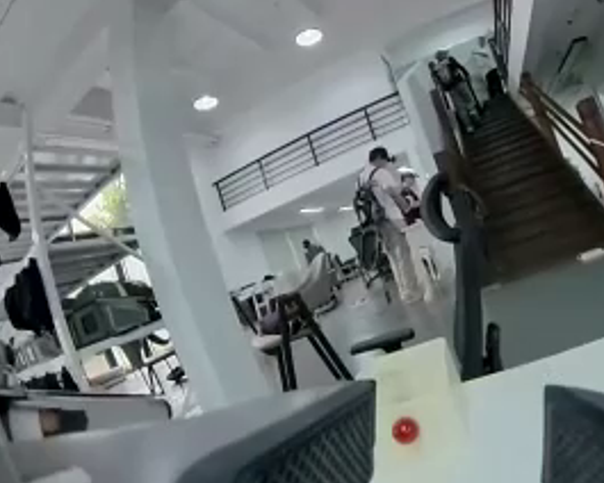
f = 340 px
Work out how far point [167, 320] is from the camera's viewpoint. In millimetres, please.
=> 1642
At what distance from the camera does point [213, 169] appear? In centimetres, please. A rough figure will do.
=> 743
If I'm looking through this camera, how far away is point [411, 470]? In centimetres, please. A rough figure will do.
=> 35
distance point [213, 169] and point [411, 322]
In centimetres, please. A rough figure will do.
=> 584
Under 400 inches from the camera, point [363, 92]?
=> yes
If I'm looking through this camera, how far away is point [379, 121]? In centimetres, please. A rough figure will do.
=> 557
